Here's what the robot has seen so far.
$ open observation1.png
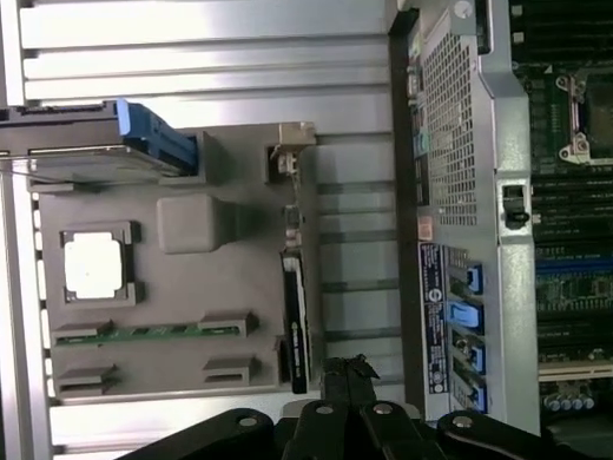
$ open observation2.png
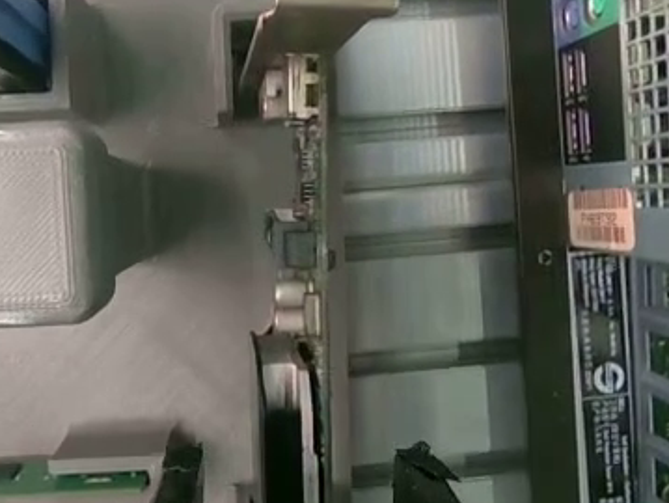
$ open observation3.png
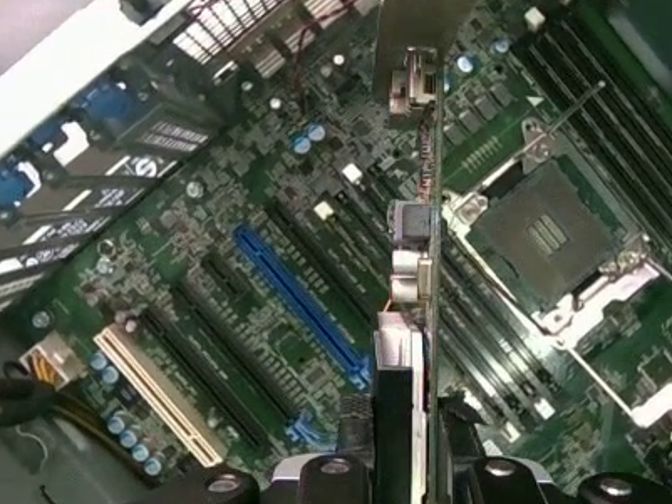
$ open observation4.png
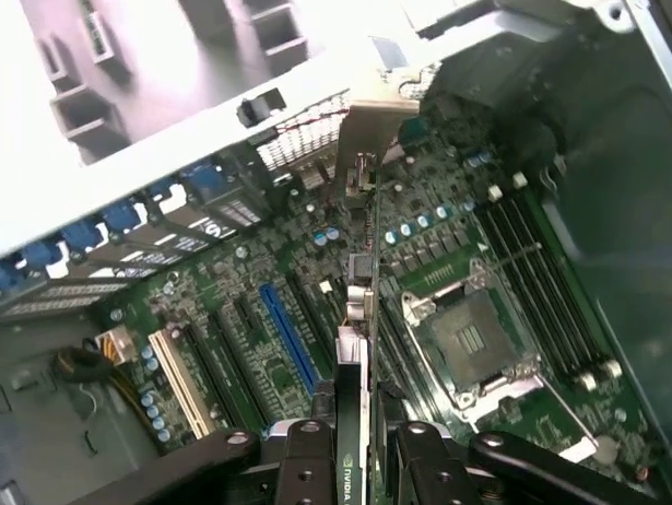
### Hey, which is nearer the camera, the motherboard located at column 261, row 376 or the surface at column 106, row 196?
the surface at column 106, row 196

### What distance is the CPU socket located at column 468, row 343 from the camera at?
0.308 meters

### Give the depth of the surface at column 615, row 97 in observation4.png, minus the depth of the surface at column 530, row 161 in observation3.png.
-0.119 meters

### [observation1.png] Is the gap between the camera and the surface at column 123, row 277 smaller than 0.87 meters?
yes

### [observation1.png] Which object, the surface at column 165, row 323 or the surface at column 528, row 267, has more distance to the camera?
the surface at column 165, row 323

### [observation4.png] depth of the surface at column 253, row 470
0.094 meters

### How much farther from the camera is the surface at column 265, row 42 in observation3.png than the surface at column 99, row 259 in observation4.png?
0.090 meters

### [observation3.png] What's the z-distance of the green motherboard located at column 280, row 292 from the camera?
0.323 meters

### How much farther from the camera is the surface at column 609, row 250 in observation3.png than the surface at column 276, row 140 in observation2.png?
0.079 meters

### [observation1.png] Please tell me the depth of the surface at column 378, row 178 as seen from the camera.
0.375 meters

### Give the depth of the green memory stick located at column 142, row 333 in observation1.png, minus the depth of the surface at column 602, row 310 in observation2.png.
0.112 meters

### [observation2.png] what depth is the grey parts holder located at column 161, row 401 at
0.244 meters

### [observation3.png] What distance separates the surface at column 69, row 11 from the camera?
0.339 meters

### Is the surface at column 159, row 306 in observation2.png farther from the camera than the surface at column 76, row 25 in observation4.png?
no

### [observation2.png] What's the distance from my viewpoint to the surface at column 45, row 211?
0.099 meters

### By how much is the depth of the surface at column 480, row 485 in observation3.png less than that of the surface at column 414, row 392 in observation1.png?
0.262 meters

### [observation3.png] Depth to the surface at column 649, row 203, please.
0.320 meters

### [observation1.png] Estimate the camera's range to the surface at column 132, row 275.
0.370 meters

